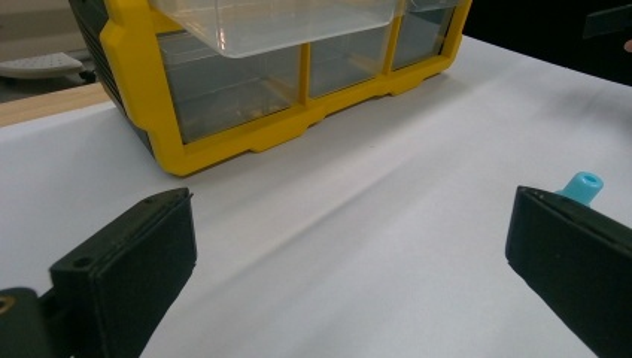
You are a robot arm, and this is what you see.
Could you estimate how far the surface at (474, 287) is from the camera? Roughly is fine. 199 millimeters.
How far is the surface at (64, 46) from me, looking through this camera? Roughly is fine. 1086 millimeters.
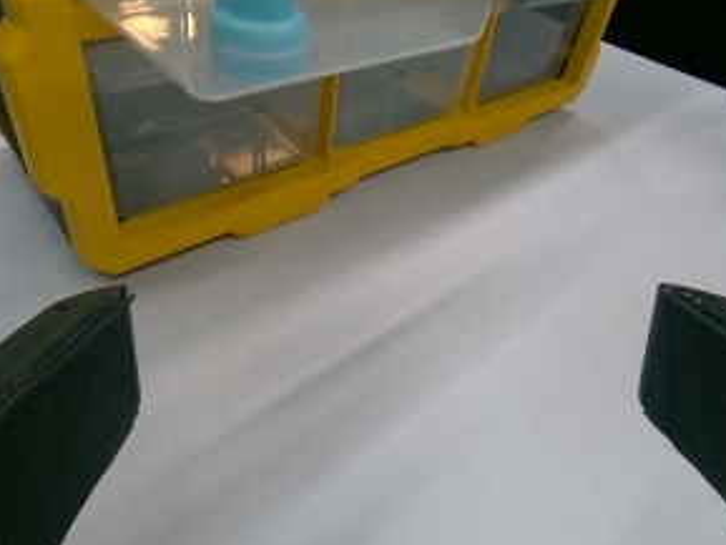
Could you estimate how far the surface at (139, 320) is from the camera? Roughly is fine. 231 millimeters.
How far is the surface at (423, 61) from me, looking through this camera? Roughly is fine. 317 millimeters.
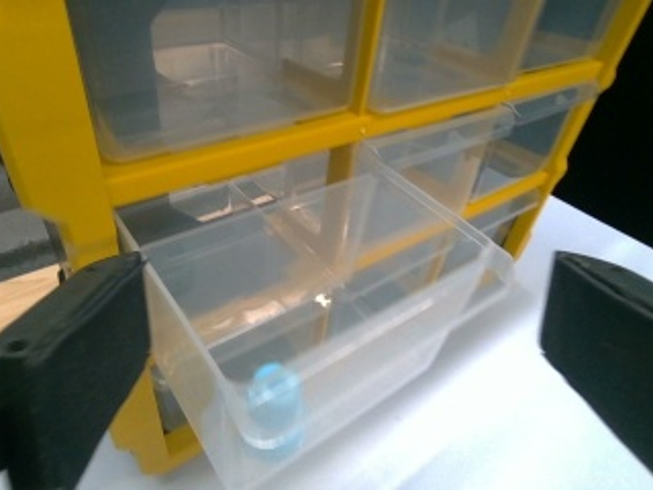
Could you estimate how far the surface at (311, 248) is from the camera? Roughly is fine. 205 millimeters.
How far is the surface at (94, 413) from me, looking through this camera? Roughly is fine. 69 millimeters.
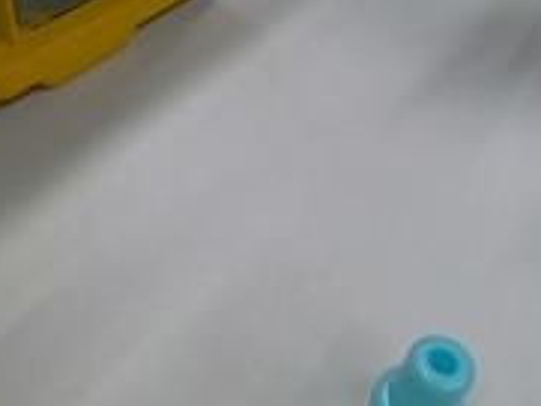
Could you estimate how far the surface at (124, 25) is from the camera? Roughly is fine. 313 millimeters.
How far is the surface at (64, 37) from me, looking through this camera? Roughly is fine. 282 millimeters.
